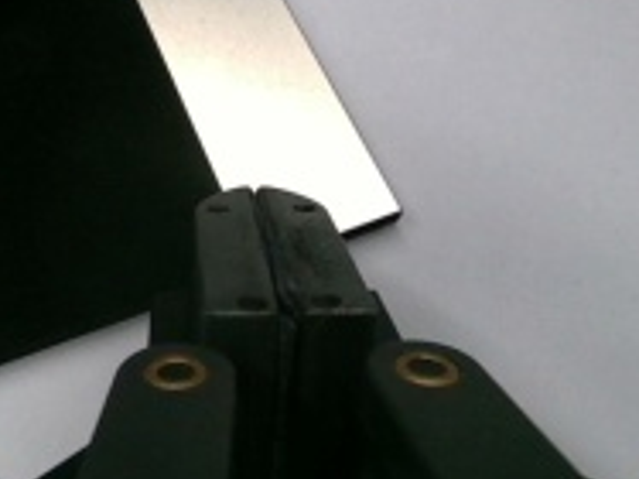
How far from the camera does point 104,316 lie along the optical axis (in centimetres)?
13.0

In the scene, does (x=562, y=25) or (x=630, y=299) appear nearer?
(x=630, y=299)

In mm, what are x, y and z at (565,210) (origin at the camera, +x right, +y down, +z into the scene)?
(46, -6, 152)

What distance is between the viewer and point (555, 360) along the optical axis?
0.460 feet

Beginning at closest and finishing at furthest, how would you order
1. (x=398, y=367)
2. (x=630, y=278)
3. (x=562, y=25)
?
(x=398, y=367)
(x=630, y=278)
(x=562, y=25)

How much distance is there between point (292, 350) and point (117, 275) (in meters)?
0.07

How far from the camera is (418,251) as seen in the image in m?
0.14

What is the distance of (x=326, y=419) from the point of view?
0.08m

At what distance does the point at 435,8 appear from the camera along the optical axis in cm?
16.7

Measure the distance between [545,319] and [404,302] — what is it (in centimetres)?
2.5

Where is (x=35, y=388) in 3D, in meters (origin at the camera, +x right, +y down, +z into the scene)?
(-0.049, 0.026, 0.125)

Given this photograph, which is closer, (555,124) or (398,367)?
(398,367)

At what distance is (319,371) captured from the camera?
7.9 cm

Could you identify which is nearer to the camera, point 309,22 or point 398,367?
point 398,367

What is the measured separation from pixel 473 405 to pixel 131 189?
8.9 cm

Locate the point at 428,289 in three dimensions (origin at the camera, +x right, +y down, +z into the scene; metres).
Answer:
(0.019, 0.009, 0.142)

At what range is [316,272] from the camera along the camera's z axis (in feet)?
0.28

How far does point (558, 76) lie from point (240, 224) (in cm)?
9.7

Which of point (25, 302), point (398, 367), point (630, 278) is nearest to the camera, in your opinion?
point (398, 367)

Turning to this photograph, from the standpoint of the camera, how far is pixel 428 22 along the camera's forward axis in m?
0.17

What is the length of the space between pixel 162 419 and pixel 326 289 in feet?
0.08

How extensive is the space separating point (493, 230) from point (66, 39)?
0.10 metres

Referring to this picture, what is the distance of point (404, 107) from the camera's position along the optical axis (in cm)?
15.6
